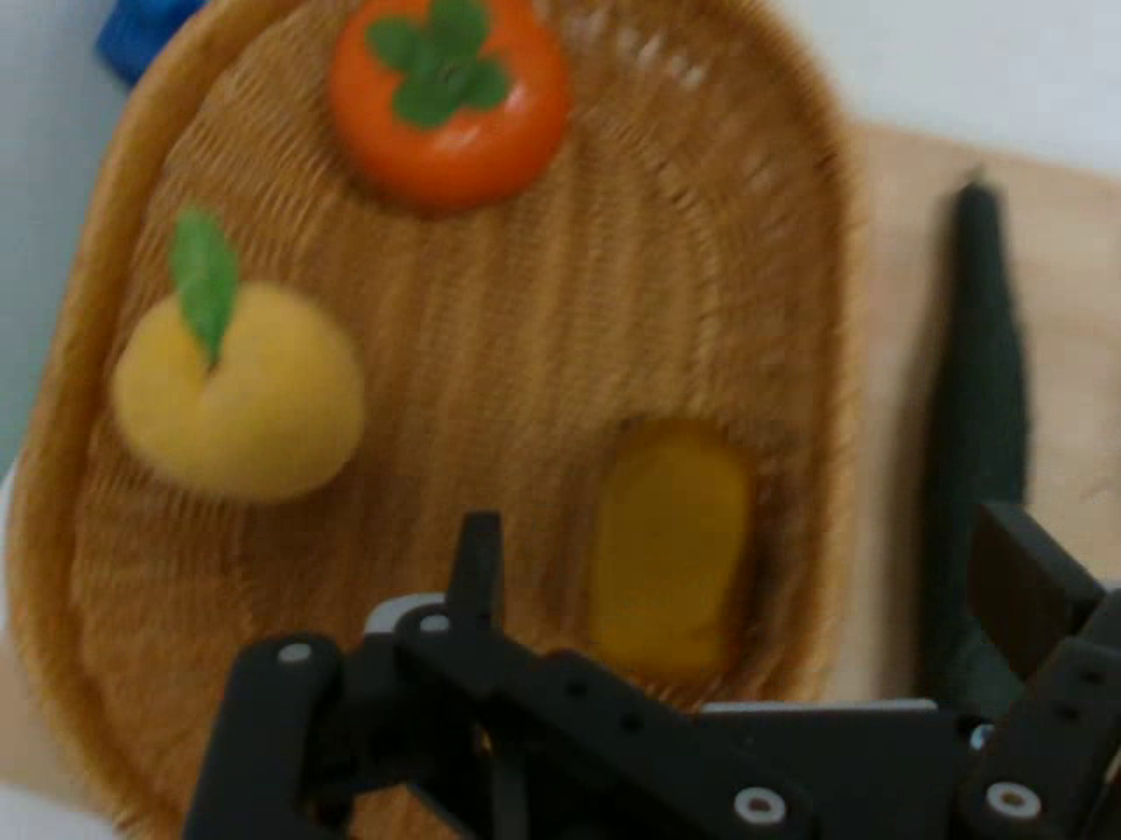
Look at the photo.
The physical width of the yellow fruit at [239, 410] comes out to 8 centimeters.
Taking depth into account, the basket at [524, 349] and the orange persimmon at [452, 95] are 10 centimeters apart.
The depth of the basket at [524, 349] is 41 centimeters.
